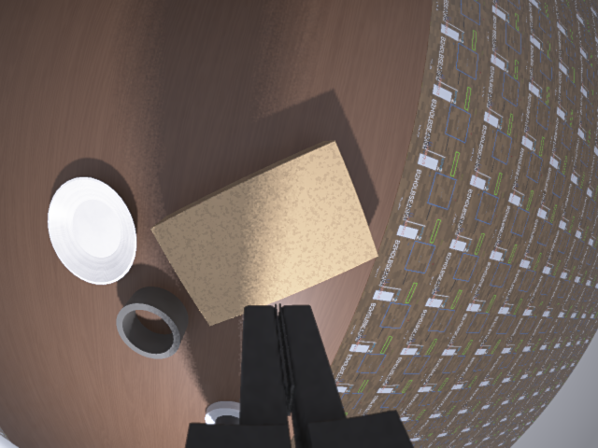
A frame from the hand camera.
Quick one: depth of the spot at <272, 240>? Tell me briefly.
From the lens, the spot at <272, 240> is about 29.9 cm away.
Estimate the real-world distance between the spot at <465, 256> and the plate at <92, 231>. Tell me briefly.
The 3D distance between the spot at <465, 256> and the plate at <92, 231> comes to 166.3 cm.
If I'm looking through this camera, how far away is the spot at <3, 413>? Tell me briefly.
The camera is separated from the spot at <3, 413> by 42.6 cm.
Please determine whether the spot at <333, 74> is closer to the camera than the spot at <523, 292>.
Yes.
